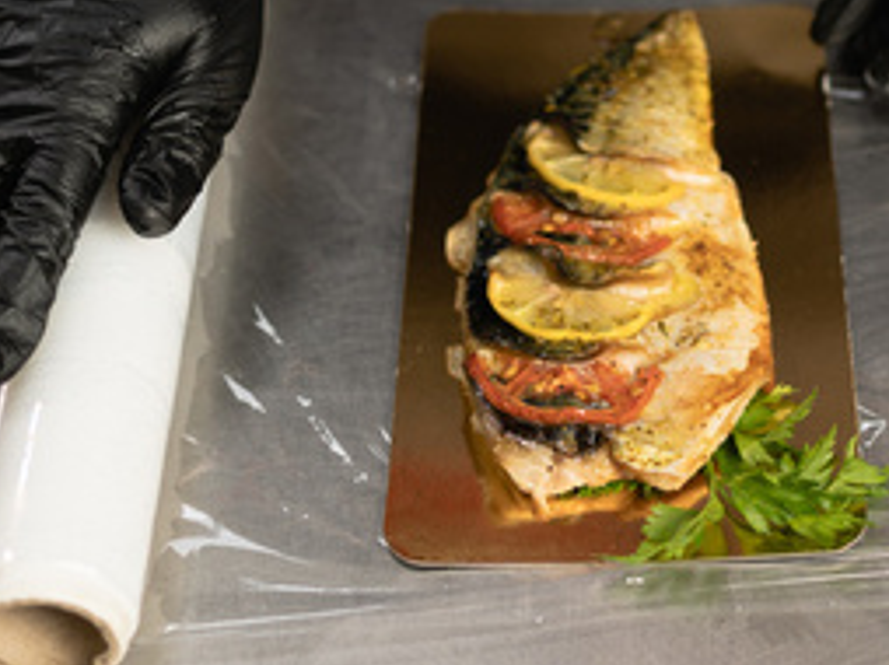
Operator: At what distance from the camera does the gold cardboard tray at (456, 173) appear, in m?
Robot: 0.93 meters.
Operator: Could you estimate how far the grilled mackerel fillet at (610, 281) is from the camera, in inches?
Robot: Close to 34 inches.
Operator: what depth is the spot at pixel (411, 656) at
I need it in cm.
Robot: That's 81 centimeters.
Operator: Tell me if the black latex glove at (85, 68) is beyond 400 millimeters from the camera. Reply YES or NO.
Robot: YES
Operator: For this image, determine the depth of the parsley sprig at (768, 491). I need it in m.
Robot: That's 0.84 meters.
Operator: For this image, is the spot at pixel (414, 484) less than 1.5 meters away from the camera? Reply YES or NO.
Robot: YES
